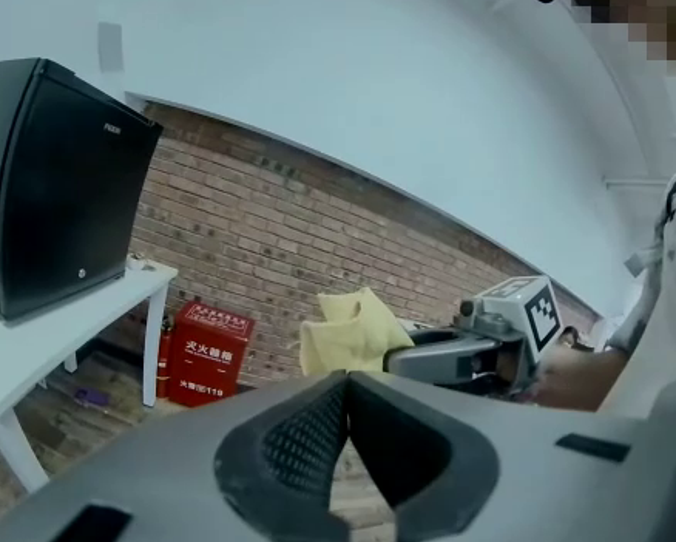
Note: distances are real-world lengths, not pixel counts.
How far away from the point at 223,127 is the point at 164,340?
1064 millimetres

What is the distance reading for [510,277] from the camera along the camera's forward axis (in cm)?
163.1

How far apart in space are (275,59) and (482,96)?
124.9 centimetres

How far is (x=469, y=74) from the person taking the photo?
3.423 ft

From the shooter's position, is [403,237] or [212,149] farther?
[403,237]

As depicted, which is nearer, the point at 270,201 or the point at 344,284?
the point at 270,201

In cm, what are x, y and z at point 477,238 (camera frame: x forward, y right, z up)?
(144.8, 96.2, 21.4)

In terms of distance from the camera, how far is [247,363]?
128.0 centimetres

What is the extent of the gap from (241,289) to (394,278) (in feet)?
2.83

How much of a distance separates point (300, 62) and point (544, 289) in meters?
1.23

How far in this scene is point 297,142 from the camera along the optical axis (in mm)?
936

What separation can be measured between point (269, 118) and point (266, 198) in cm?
38.0

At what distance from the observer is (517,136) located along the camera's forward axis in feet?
4.05

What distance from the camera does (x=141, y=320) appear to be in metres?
1.07

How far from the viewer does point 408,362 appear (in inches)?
7.37

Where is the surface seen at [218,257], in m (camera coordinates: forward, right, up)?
(1.107, -0.603, 0.064)

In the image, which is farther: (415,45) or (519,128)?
(519,128)

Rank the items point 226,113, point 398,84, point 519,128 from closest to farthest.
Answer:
point 226,113 → point 398,84 → point 519,128

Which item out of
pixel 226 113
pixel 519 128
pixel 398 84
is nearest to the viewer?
pixel 226 113

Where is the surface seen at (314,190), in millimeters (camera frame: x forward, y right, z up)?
(1141, -124, 408)

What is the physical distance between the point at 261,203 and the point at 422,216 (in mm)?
905

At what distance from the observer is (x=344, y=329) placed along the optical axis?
0.528 ft

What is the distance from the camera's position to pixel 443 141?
43.50 inches
